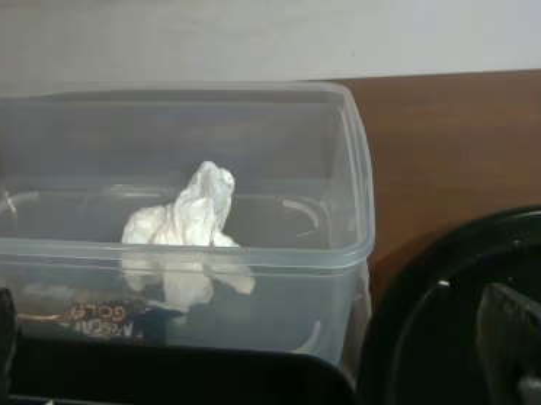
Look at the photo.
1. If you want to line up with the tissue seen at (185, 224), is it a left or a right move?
That's left.
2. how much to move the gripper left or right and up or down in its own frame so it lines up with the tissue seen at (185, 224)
Shift 44 millimetres left and 115 millimetres down.
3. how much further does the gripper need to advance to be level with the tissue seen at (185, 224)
Still 190 millimetres.
